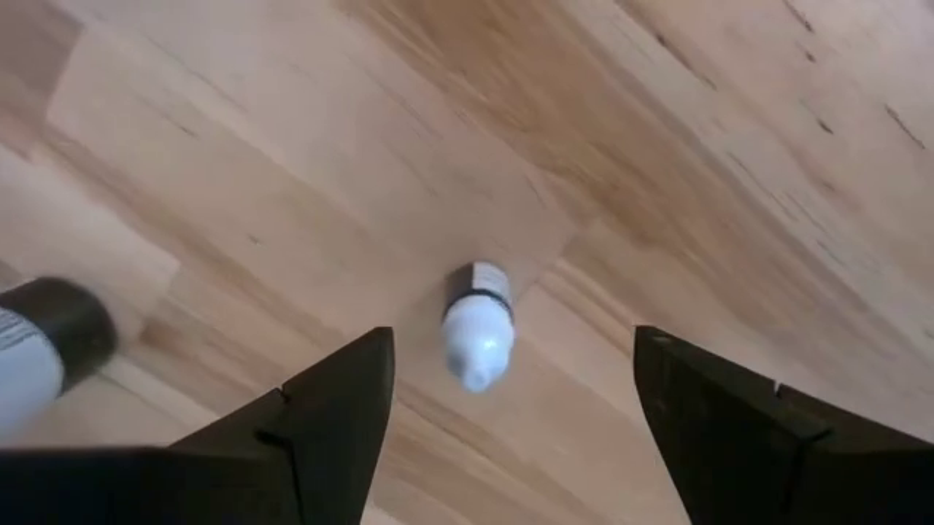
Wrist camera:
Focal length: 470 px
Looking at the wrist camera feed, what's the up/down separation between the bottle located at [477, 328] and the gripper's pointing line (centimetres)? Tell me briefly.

Approximately 0.3 cm up.

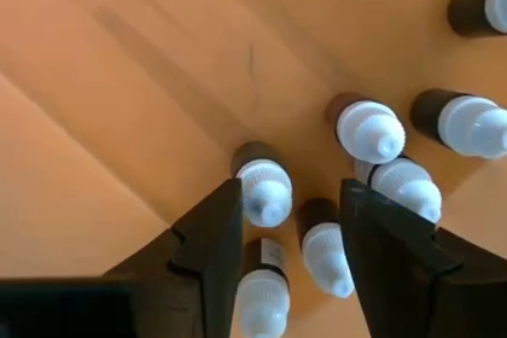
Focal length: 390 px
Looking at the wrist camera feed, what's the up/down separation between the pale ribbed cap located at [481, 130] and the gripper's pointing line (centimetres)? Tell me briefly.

Approximately 1.6 cm up.

